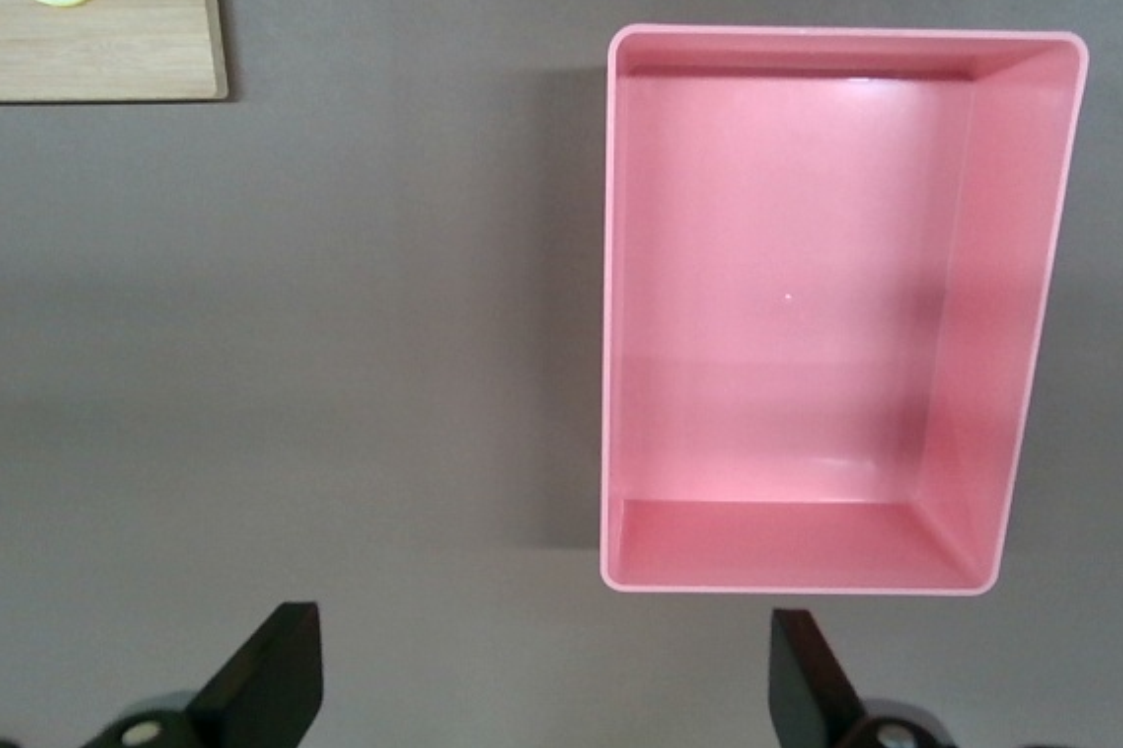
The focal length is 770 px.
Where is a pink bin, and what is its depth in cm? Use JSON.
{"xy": [837, 198], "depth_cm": 49.9}
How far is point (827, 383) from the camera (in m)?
0.533
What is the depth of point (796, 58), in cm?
44.2
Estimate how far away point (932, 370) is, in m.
0.530
